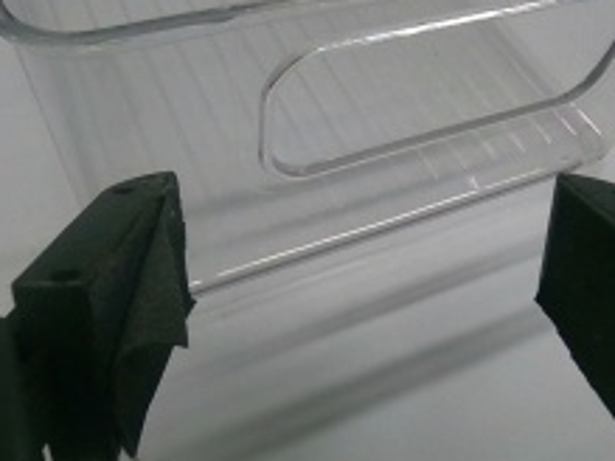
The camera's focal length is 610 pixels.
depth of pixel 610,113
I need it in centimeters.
18.0

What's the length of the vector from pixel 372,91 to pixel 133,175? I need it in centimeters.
11.4

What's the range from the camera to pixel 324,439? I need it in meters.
0.136

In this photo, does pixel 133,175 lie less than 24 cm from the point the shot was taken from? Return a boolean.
True

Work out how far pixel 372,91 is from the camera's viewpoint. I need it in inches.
7.8

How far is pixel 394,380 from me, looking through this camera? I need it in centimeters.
14.5

